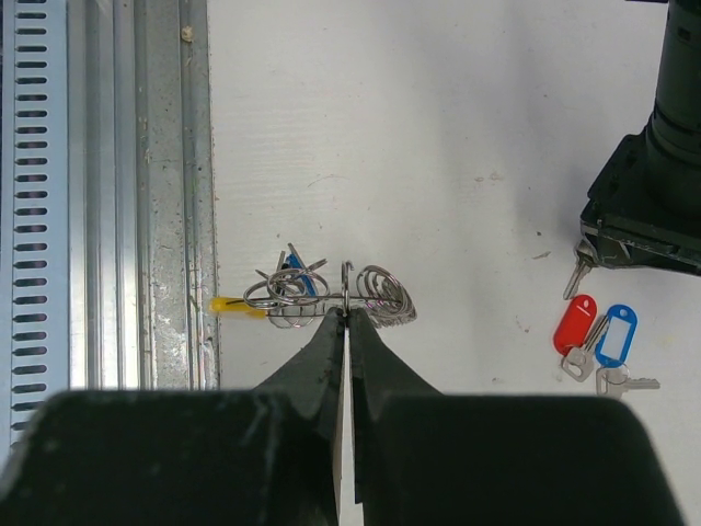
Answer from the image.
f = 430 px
Operator: Point [64, 349] vs point [680, 153]: is the first one nearer the camera?
Robot: no
Operator: Point [565, 41] vs point [221, 339]: is the first one nearer the camera?
Robot: no
Operator: Point [631, 143] vs point [343, 32]: is the first one nearer the camera?
Robot: yes
Operator: What's the distance to point [174, 316] from the camera position?
Robot: 27.3 cm
Operator: How far apart, point to point, are point [631, 143] and point [343, 32]?
Robot: 20.7 cm
Operator: how far is it point [64, 349] to point [565, 41]
Robot: 42.8 cm
